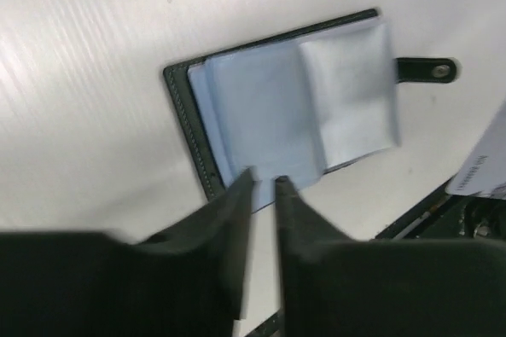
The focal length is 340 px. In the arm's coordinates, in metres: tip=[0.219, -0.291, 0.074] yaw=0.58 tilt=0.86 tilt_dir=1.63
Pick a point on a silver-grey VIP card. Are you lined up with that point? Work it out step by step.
Silver-grey VIP card: pixel (505, 168)
Going straight down, the gripper lands at: (218, 160)
Gap right in the picture ≈ 0.076 m
Gap up in the picture ≈ 0.010 m (measured parallel to the ground, though from here the point appears below the landing spot)
Picture right, in the arm's axes = (cos(yaw), sin(yaw)) = (cos(0.58), sin(0.58)) = (0.836, 0.548)
Picture up, in the arm's axes = (-sin(yaw), cos(yaw)) = (-0.548, 0.836)
Move = gap right × picture right + gap up × picture up = 0.076 × (0.836, 0.548) + 0.010 × (-0.548, 0.836) = (0.058, 0.050) m
New position = tip + move = (0.219, -0.291) + (0.058, 0.050) = (0.277, -0.241) m
Distance to move = √(0.058² + 0.050²) = 0.077 m
Lined up (within 0.02 m)? 0.077 ≥ 0.02, so no
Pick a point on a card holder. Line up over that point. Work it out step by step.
Card holder: pixel (287, 102)
Going straight down, the gripper lands at: (218, 160)
Gap right in the picture ≈ 0.045 m
Gap up in the picture ≈ 0.033 m
Picture right, in the arm's axes = (cos(yaw), sin(yaw)) = (cos(0.58), sin(0.58)) = (0.836, 0.548)
Picture up, in the arm's axes = (-sin(yaw), cos(yaw)) = (-0.548, 0.836)
Move = gap right × picture right + gap up × picture up = 0.045 × (0.836, 0.548) + 0.033 × (-0.548, 0.836) = (0.020, 0.052) m
New position = tip + move = (0.219, -0.291) + (0.020, 0.052) = (0.239, -0.239) m
Distance to move = √(0.020² + 0.052²) = 0.056 m
Already lined up (within 0.02 m)? 0.056 ≥ 0.02, so no
